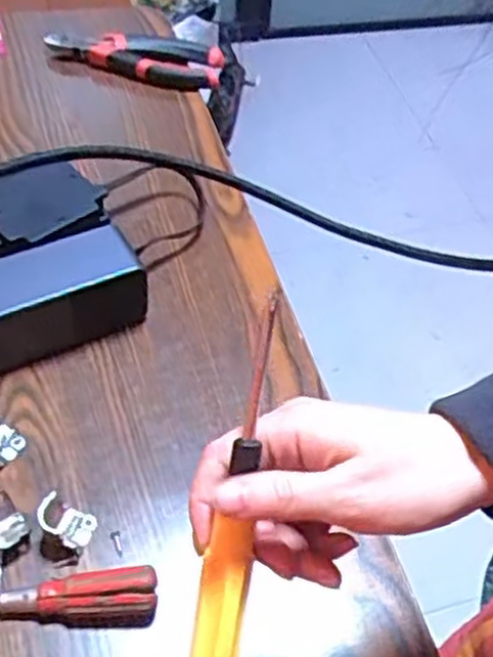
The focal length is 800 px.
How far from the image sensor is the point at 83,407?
1.707 feet

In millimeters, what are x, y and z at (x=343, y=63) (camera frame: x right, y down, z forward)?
(235, -632, 1999)

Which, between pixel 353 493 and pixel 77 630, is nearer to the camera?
pixel 353 493

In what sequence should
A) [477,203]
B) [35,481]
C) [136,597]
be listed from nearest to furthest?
[136,597]
[35,481]
[477,203]

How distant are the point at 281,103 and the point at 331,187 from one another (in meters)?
0.223

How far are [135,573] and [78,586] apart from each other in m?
0.032

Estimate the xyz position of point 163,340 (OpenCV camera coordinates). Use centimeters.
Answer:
(-5.8, 0.9, 56.3)

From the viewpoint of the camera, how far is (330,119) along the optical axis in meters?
1.949

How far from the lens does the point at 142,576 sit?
426 mm

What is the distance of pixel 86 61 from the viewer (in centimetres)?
73.8

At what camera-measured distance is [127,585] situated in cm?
42.6

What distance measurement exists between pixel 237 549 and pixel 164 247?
33.5 centimetres

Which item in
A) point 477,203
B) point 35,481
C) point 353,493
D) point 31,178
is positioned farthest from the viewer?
point 477,203

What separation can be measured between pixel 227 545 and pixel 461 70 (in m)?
1.927

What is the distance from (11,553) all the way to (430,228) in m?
1.701

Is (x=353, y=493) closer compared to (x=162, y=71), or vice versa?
(x=353, y=493)

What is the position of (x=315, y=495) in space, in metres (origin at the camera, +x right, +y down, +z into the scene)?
(0.025, 0.061, 0.289)

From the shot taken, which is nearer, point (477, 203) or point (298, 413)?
point (298, 413)

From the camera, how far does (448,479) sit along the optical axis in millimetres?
297

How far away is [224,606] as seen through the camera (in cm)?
30.8

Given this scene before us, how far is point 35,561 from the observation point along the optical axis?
0.447 metres

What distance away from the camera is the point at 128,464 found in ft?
1.635

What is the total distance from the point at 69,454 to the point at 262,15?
64.01 inches
